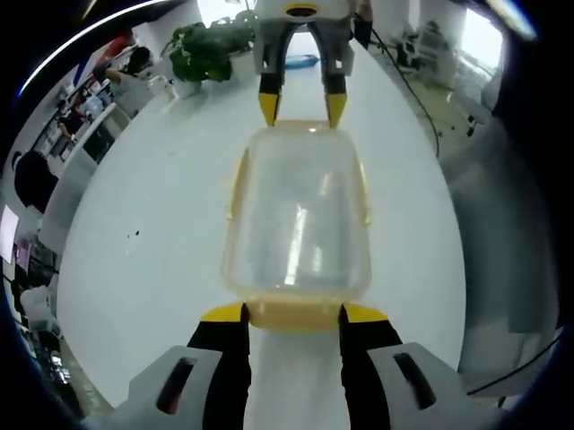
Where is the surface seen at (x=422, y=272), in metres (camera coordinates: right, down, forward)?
(0.180, 0.079, 0.209)

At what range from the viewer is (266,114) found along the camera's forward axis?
7.30 inches

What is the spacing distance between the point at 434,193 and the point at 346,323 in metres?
0.298

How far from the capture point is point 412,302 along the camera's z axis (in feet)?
0.636

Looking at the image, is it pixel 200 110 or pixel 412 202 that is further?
pixel 200 110

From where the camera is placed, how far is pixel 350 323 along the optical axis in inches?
3.19

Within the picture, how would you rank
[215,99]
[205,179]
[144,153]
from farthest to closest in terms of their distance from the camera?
[215,99] → [144,153] → [205,179]

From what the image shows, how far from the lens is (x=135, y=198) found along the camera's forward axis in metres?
0.339

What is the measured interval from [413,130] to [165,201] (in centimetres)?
55.3

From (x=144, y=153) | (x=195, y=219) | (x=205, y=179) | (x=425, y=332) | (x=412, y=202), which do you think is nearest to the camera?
(x=425, y=332)

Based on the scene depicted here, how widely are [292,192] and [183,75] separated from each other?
23.35 inches

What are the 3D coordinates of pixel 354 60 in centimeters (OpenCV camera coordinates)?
(26.9, -66.9, 58.3)

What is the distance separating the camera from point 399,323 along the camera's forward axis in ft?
0.604

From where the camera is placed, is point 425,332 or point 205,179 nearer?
point 425,332

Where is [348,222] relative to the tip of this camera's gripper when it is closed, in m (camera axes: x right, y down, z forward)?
(0.063, -0.043, 0.076)

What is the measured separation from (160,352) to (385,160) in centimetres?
50.3

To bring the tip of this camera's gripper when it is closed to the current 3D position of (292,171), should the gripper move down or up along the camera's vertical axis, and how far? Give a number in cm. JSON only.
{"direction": "up", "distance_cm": 10.2}

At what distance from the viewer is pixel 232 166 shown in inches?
13.08

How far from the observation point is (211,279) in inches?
9.40

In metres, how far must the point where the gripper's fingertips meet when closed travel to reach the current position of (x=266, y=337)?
0.127

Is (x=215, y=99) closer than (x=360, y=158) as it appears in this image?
No

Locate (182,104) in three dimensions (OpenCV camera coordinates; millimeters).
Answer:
(-415, -420, 540)

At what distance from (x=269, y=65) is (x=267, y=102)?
0.138 feet

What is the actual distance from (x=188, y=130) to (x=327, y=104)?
0.425 meters

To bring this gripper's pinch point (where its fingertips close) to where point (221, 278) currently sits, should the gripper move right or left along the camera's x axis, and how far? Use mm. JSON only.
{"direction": "left", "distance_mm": 95}

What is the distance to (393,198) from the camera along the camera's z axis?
0.873ft

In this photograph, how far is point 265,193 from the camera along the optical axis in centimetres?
21.3
